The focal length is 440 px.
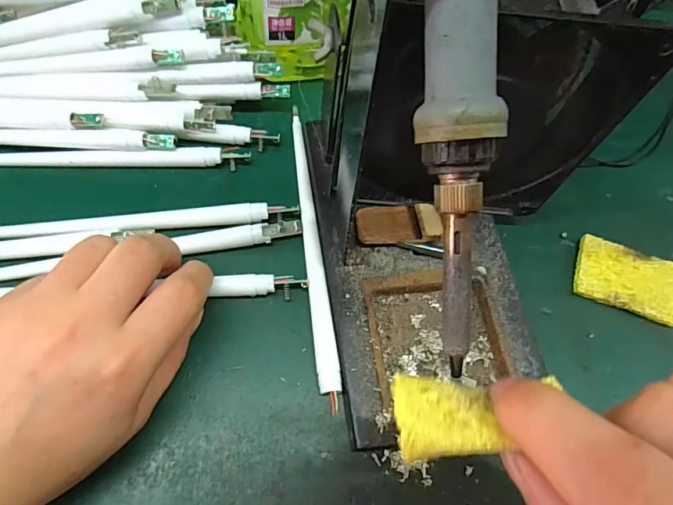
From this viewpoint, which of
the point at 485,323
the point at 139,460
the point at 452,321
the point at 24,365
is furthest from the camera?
the point at 485,323

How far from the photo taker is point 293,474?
0.20 metres

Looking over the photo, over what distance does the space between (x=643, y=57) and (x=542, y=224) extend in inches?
4.76

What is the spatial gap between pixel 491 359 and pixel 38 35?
33.3cm

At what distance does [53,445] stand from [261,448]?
87mm

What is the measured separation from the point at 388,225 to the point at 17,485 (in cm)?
19.8

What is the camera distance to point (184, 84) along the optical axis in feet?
0.89

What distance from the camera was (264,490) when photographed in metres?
0.20

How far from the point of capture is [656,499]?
0.08 meters

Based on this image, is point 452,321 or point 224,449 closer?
point 452,321

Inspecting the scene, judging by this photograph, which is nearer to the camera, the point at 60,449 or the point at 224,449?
the point at 60,449

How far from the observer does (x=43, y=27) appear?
271 mm

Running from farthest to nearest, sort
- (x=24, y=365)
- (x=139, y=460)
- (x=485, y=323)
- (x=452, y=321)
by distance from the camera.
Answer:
(x=485, y=323) → (x=139, y=460) → (x=24, y=365) → (x=452, y=321)

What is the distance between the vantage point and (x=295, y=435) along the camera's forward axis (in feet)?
0.68

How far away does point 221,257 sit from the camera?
24.2 centimetres

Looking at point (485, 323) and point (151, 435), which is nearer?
point (151, 435)

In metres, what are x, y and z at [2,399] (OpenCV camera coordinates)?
(-0.122, 0.053, 0.151)

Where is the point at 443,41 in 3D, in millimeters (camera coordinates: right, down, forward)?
(26, -52, 110)

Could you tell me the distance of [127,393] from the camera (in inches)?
6.59

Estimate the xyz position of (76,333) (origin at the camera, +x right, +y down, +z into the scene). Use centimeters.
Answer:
(-9.8, 3.1, 15.9)

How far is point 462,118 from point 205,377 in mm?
172

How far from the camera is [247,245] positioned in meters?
0.24

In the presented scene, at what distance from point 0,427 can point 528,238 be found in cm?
27.5
